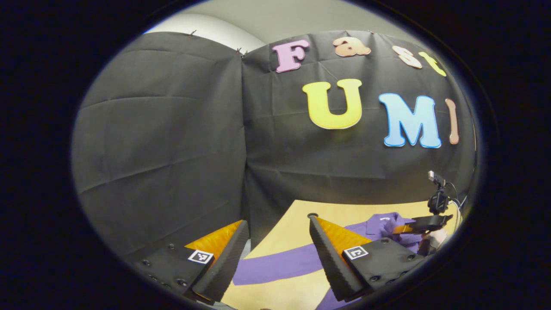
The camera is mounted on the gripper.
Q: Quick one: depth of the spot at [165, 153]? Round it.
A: 53 cm.
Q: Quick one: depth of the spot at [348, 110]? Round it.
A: 67 cm.
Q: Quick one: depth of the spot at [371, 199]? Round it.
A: 63 cm.
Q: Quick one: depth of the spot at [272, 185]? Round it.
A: 97 cm.
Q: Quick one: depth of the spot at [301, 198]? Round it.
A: 86 cm.
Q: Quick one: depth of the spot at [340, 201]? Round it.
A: 73 cm.
